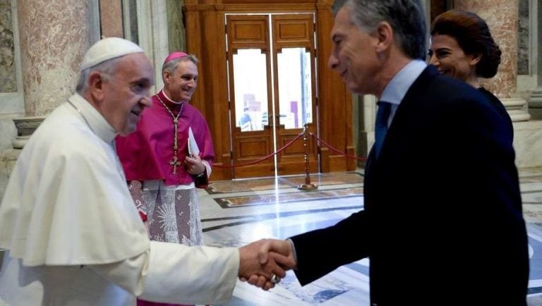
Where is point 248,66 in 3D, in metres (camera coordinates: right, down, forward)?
(-0.42, -1.58, 11.91)

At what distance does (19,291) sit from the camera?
7.26 feet

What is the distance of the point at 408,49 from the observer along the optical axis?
1.83m

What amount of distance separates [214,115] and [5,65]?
3.50 meters

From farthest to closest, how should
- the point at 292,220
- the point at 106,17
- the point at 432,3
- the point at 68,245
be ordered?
the point at 432,3 > the point at 106,17 > the point at 292,220 > the point at 68,245

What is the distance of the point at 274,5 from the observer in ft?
38.7

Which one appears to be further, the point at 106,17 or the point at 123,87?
the point at 106,17

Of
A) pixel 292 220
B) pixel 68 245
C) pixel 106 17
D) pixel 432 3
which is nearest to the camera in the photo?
pixel 68 245

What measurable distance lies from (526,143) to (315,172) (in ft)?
12.2

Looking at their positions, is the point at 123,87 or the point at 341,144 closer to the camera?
the point at 123,87

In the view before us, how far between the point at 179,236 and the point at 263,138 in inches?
312

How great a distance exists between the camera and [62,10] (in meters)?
6.95

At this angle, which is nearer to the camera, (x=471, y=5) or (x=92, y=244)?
(x=92, y=244)

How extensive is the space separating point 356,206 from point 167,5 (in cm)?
522

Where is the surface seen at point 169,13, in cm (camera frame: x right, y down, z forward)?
(-177, -245, 1145)

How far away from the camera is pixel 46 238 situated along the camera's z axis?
2023 mm

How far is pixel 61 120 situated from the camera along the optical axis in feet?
6.93

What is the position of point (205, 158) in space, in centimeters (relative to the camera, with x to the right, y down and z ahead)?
(-45, 4, 449)

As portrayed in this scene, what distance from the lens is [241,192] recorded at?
10.2m

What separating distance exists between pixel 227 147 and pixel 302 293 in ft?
23.1

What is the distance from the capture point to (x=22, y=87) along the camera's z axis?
32.6ft

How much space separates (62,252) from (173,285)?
1.22 feet

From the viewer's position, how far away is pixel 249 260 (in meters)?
2.32
